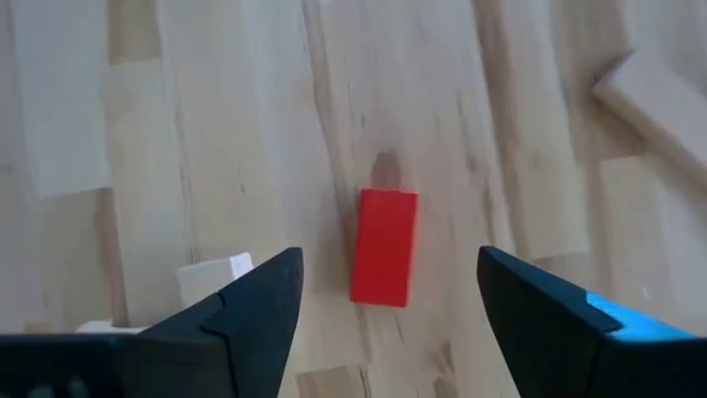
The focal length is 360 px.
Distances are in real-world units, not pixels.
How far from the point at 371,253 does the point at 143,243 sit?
128 millimetres

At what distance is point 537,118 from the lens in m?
0.206

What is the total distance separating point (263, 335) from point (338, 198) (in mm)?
131

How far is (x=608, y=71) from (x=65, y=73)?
0.314 metres

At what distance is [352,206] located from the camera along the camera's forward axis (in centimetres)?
20.2

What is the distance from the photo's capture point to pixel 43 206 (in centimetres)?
19.9

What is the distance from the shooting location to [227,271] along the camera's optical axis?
174 mm

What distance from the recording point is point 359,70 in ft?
0.674

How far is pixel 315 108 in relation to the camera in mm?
204

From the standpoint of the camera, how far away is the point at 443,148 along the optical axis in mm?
204

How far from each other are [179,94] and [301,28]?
0.261ft

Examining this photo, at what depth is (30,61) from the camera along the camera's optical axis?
203 mm

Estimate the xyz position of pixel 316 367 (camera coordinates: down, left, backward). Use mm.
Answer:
(93, 25, -199)

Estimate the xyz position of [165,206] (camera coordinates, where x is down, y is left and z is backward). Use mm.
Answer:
(3, 110, -200)

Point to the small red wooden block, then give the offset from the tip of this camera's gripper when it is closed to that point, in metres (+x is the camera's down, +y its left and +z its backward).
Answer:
(383,245), offset (0.006, -0.002, -0.081)
